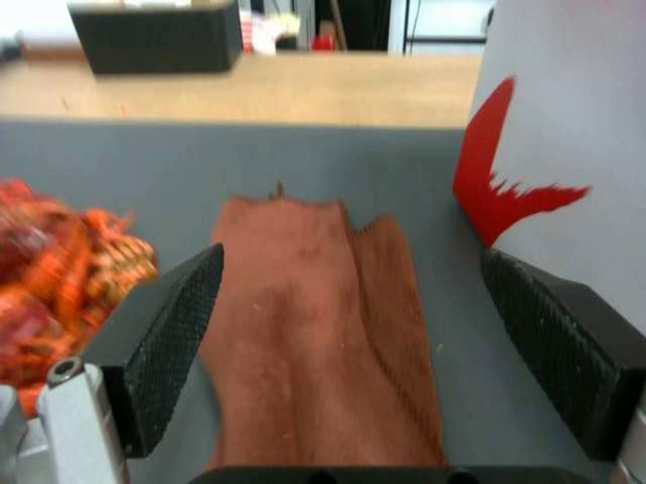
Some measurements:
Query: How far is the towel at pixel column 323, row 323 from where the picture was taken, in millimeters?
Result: 185mm.
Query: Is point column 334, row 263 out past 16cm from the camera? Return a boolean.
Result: True
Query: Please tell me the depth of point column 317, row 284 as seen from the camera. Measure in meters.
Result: 0.205m.
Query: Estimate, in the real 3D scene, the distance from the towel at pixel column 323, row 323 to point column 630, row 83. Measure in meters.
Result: 0.158m.
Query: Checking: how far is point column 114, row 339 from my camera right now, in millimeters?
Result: 76mm.
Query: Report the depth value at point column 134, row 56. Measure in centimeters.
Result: 52.7cm.
